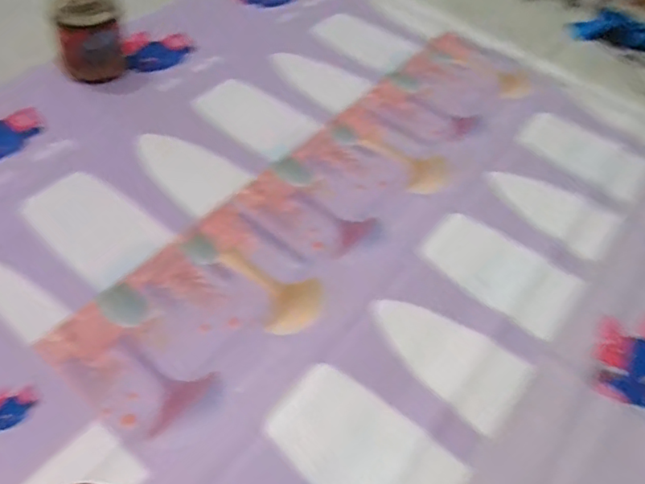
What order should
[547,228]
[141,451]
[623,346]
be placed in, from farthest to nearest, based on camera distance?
[547,228] > [623,346] > [141,451]

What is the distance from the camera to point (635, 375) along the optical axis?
3.089 ft

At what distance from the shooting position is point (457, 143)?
1.25m

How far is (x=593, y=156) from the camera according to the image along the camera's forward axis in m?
1.27

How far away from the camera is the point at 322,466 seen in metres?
0.76

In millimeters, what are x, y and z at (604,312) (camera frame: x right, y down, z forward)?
(471, 119, 1016)

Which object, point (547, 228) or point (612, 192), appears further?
point (612, 192)

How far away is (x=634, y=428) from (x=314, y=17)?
1.21 m

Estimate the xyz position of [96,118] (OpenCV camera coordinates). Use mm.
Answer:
(-472, -258, 1094)

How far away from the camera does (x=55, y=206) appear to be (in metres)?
0.98

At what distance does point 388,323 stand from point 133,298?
0.41 meters

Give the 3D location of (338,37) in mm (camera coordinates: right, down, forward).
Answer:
(37, -565, 1533)

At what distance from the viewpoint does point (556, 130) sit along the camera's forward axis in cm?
129.7

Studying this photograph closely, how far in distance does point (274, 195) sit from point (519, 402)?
53.3cm

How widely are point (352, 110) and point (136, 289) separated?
627 mm

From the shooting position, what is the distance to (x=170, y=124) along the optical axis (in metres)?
1.19

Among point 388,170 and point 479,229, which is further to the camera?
point 388,170

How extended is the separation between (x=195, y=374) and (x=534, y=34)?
54.02 inches

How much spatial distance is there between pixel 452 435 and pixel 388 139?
2.055 ft

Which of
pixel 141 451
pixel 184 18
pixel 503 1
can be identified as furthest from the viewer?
pixel 503 1

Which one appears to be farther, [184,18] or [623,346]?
[184,18]

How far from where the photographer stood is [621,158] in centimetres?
127.6

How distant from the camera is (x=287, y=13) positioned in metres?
1.52
